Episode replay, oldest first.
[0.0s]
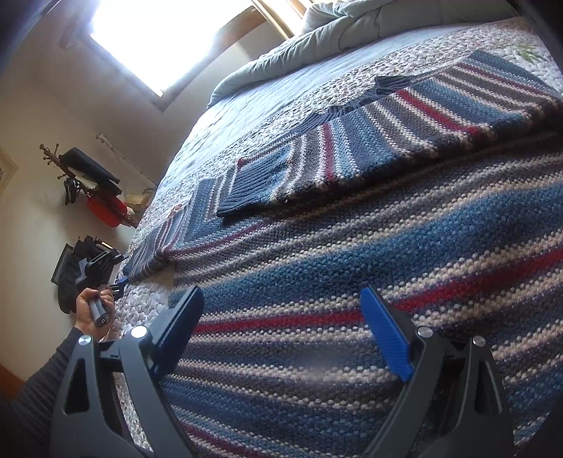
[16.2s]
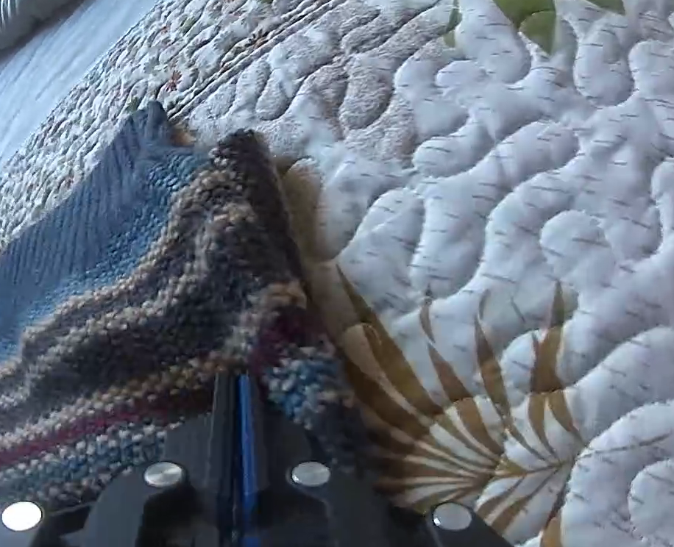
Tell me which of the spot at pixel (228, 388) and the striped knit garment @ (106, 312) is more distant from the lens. The striped knit garment @ (106, 312)
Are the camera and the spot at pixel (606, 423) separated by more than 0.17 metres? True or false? False
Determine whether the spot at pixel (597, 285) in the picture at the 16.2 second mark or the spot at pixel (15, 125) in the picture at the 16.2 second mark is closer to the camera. The spot at pixel (597, 285) in the picture at the 16.2 second mark
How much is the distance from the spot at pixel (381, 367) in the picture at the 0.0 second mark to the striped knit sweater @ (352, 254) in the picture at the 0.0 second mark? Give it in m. About 0.070 metres
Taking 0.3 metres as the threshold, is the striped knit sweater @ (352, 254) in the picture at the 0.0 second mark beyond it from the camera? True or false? False
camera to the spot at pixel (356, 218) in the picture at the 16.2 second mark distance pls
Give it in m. About 0.133 metres
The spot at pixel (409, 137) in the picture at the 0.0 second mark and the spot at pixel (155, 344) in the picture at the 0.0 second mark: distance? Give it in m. About 0.209 metres
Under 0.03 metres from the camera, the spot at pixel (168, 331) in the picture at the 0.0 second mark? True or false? False
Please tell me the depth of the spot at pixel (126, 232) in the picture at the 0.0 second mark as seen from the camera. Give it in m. About 1.860 metres
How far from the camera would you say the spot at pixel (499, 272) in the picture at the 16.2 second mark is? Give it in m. About 0.107 metres
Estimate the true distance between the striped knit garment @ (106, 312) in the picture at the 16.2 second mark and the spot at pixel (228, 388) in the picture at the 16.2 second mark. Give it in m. About 0.060 metres
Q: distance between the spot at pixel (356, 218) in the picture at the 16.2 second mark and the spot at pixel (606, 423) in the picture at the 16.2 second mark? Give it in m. About 0.089 metres
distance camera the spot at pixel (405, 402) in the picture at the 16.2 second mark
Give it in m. About 0.106 metres
